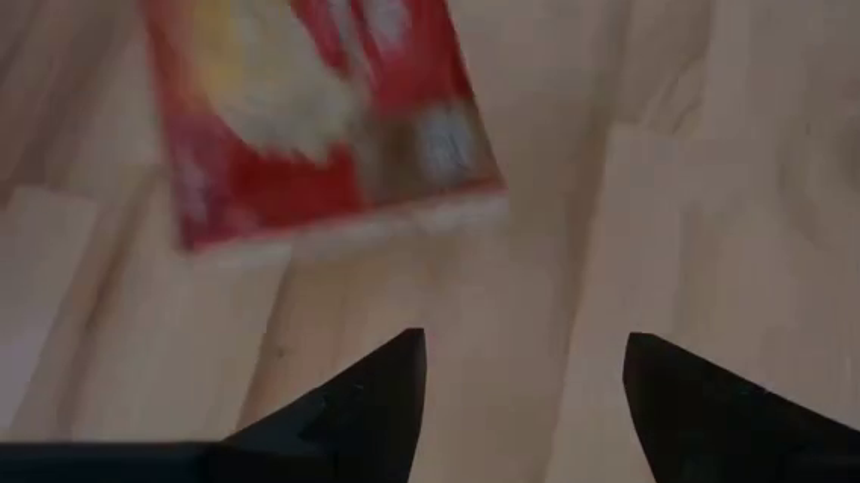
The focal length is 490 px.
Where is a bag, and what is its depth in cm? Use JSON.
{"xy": [320, 106], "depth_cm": 23.0}
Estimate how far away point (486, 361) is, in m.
0.229
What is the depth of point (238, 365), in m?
0.219
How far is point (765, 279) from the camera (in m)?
0.248
